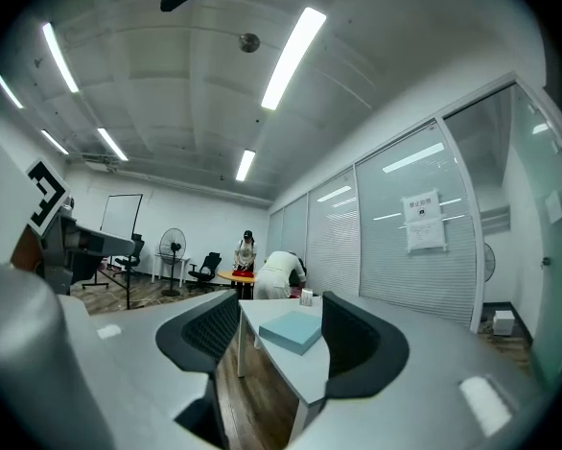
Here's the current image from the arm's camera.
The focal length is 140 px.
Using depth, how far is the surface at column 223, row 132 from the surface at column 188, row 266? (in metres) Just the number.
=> 3.49
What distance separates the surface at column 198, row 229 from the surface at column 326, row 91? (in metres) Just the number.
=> 4.34
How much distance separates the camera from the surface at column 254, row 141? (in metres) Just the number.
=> 3.06
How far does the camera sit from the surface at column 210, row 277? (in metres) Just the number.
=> 3.21
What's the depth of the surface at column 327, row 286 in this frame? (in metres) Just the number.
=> 1.79
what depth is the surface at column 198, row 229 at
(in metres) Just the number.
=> 3.83
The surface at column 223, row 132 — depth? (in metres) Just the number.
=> 2.81
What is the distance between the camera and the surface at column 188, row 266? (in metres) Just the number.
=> 3.49
